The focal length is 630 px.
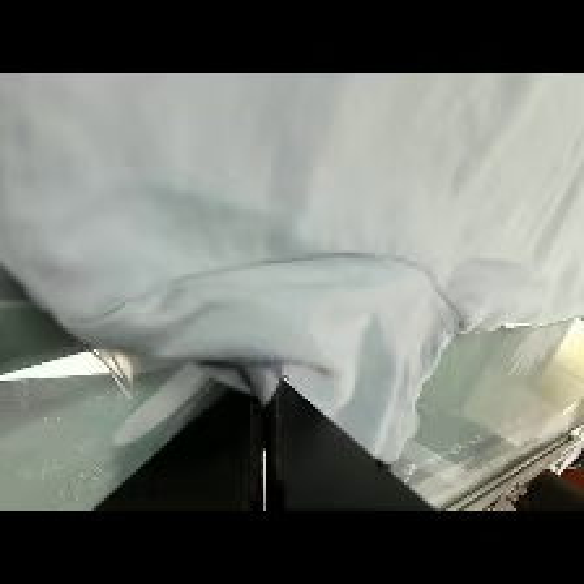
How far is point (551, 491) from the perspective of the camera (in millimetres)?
640

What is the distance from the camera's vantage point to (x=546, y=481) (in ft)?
2.150
